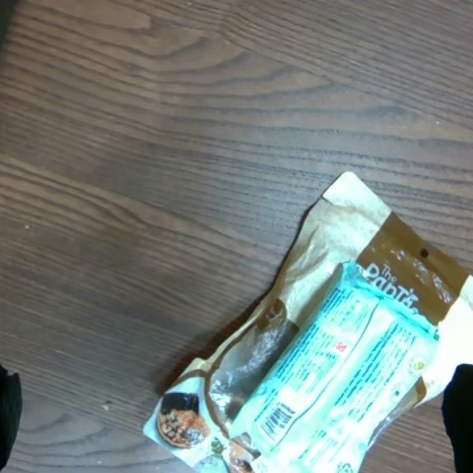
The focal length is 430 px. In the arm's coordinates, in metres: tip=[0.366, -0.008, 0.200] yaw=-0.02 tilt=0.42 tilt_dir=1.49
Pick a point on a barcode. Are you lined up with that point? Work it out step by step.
Barcode: pixel (277, 421)
Where the gripper would land: (207, 274)
Error right in the image ≈ 0.044 m
Error up in the image ≈ -0.082 m
Image right, in the arm's axes = (cos(yaw), sin(yaw)) = (cos(-0.02), sin(-0.02)) = (1.000, -0.020)
Image up, in the arm's axes = (-sin(yaw), cos(yaw)) = (0.020, 1.000)
Move = error right × image right + error up × image up = 0.044 × (1.000, -0.020) + (-0.082) × (0.020, 1.000) = (0.042, -0.083) m
Target = tip + move = (0.366, -0.008) + (0.042, -0.083) = (0.408, -0.091) m
Distance to move = √(0.042² + (-0.083)²) = 0.093 m
Lined up (within 0.02 m)? 0.093 ≥ 0.02, so no
